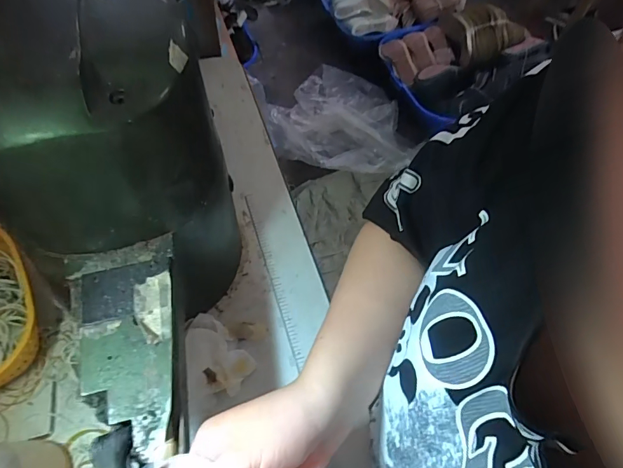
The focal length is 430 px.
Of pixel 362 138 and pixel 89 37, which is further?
pixel 362 138

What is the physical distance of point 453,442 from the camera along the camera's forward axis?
0.270 meters

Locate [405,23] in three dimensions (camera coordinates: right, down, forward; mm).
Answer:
(367, -817, 1672)

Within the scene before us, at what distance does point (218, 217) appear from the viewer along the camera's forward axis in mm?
559

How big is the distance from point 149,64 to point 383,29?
158.8 cm

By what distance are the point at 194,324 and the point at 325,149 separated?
1.197 metres

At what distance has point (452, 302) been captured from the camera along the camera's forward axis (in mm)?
263

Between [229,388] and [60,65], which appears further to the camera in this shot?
[229,388]

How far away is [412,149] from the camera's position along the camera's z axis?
1553mm

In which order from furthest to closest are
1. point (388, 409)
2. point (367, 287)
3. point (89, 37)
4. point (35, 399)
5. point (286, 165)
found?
1. point (286, 165)
2. point (35, 399)
3. point (367, 287)
4. point (388, 409)
5. point (89, 37)

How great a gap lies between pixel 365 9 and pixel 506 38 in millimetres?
531

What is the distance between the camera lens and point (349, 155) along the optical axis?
5.142 feet

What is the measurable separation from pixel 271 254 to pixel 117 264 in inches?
9.82

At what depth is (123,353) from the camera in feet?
1.071

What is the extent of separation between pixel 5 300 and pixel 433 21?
5.426 ft

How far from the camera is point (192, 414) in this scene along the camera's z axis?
1.506 ft

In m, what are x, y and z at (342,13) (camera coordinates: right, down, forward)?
(0.120, -0.860, 1.680)

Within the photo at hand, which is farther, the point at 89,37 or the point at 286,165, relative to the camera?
the point at 286,165

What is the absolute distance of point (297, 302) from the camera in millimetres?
556

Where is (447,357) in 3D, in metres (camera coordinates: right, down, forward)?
(0.083, 0.075, 0.262)

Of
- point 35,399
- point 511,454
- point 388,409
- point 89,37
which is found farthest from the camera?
point 35,399

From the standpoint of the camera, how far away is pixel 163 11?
349mm

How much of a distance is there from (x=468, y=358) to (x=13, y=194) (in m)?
0.332
